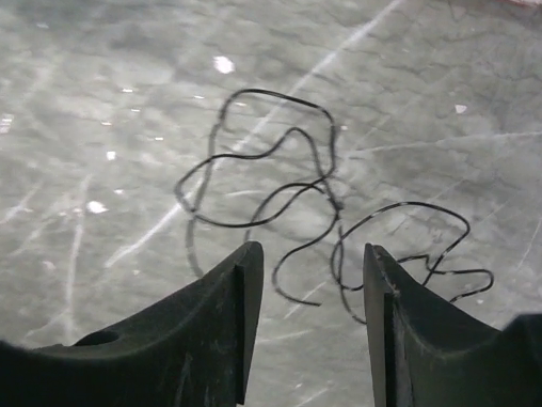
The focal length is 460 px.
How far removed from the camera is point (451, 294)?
215 millimetres

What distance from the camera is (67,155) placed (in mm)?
223

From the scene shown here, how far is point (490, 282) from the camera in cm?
20.9

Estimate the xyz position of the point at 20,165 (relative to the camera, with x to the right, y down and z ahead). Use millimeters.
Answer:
(-115, -18, 230)

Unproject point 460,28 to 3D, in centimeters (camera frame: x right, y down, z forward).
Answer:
(7.2, -6.7, 16.7)

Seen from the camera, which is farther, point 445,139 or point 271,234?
point 271,234

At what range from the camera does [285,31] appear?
0.593ft

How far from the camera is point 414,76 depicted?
0.583 feet

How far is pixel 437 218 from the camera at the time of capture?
0.657 ft

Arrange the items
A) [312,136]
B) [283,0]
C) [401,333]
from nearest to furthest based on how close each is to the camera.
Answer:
[401,333] < [283,0] < [312,136]

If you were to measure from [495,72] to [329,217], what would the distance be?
0.305 ft

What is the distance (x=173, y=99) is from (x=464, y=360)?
0.590 feet

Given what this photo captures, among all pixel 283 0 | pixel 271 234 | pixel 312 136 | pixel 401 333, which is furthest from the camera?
pixel 271 234

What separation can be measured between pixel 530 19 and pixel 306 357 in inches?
7.49

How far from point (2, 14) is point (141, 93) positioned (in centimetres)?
6.2

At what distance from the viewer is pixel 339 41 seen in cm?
17.8

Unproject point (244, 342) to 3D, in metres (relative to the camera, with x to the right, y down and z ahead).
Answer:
(-0.006, 0.036, 0.122)

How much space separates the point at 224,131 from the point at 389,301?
0.427 ft

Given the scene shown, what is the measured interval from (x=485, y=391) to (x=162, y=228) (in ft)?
0.662

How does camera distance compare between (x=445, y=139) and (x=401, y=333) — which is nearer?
(x=401, y=333)

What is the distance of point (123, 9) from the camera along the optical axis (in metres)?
0.190

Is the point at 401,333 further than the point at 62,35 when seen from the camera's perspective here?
No

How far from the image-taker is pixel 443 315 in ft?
0.267
